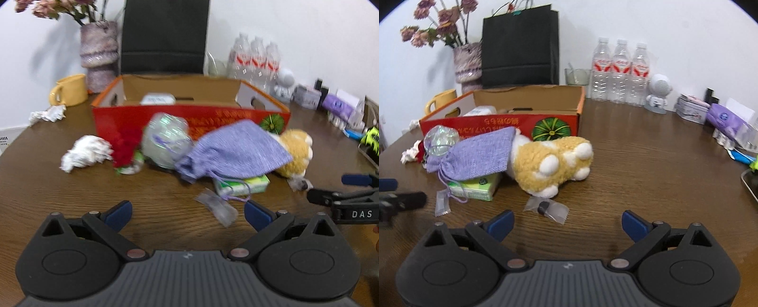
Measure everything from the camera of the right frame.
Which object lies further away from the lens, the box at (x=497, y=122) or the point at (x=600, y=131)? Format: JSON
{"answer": "point at (x=600, y=131)"}
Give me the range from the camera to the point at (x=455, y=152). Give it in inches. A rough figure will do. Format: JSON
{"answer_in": 8}
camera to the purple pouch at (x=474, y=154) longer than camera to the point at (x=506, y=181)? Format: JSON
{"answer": false}
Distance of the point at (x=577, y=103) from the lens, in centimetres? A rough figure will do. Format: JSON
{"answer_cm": 44}
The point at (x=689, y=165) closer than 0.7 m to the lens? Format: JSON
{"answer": true}
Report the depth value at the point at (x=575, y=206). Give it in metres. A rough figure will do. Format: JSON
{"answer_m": 0.20}
